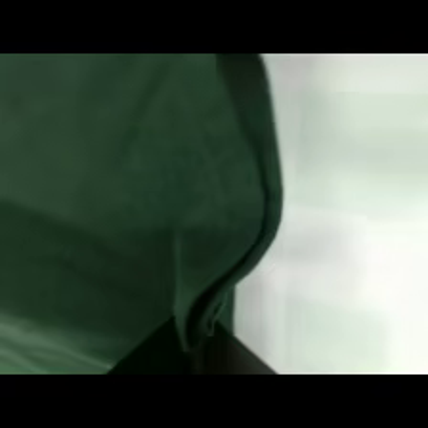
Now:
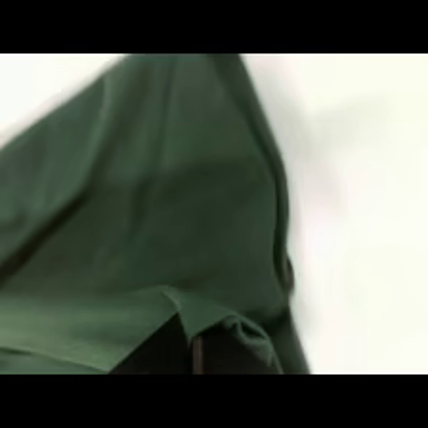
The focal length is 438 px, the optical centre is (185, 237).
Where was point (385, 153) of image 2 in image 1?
[336, 210]
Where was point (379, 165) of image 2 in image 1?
[327, 219]
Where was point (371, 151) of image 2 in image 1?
[323, 204]
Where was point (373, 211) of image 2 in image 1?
[311, 256]
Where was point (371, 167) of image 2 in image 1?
[319, 218]
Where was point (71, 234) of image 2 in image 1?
out of view
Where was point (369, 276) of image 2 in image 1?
[293, 305]
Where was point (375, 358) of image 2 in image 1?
[282, 363]
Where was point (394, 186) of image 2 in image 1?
[337, 241]
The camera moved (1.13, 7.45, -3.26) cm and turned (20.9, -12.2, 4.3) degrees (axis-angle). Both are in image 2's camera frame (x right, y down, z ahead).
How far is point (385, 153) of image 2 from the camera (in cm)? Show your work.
In image 1: (336, 210)
Lens distortion: small
Corrected for the turn = (336, 210) rotated by (-20.9, 12.2, -4.3) degrees = (465, 363)
Shift in y = 363 - 153 = 210 px
Pixels from centre = 363 - 237 = 126 px
Depth = (focal length * move down - pixels from centre * move ahead) / shift = (438 * 7.45 - 126 * (-3.26)) / 210 = (3263.1 - (-410.76)) / 210 = 3673.86 / 210 = 17.5 cm
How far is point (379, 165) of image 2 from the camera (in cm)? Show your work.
In image 1: (327, 219)
Lens distortion: small
Corrected for the turn = (327, 219) rotated by (-20.9, 12.2, -4.3) degrees = (456, 375)
Shift in y = 375 - 165 = 210 px
Pixels from centre = 375 - 237 = 138 px
Depth = (focal length * move down - pixels from centre * move ahead) / shift = (438 * 7.45 - 138 * (-3.26)) / 210 = (3263.1 - (-449.88)) / 210 = 3712.98 / 210 = 17.7 cm
